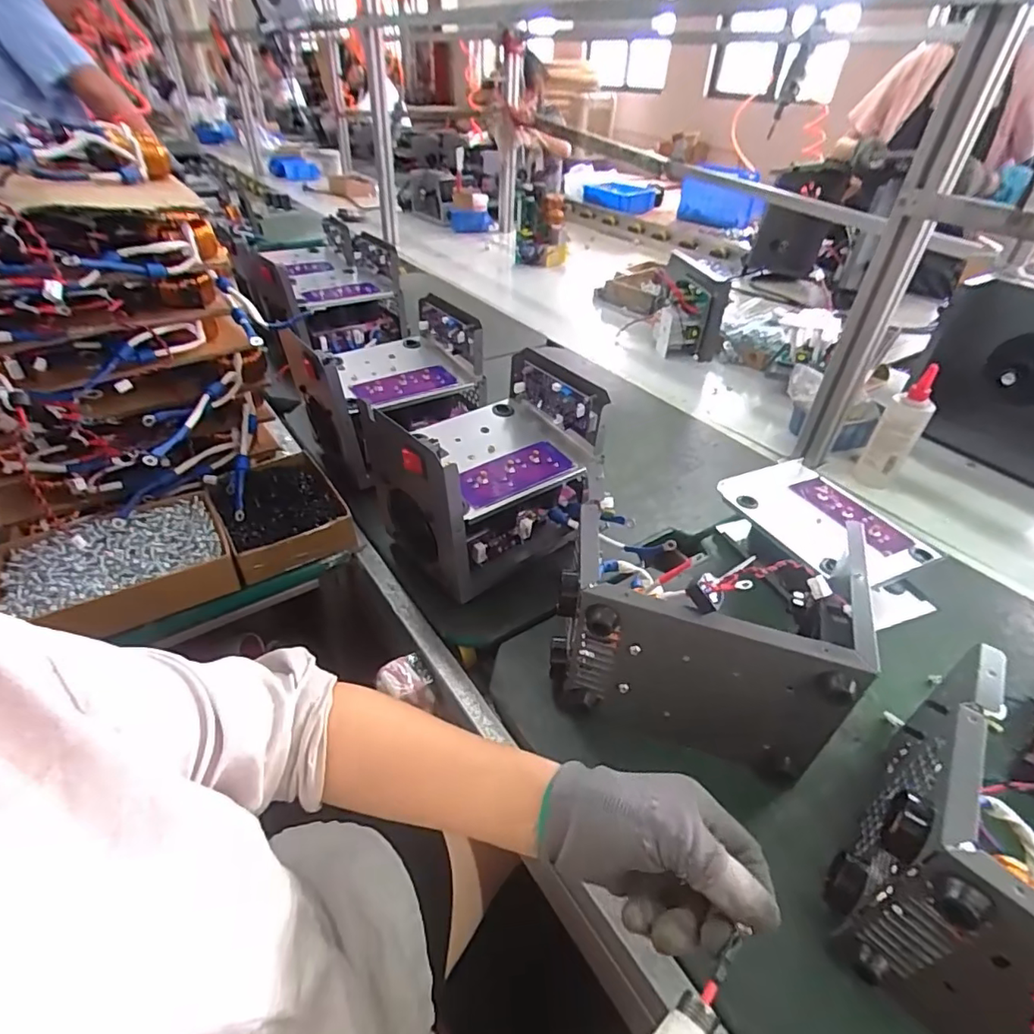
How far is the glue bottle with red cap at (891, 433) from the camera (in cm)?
77.8
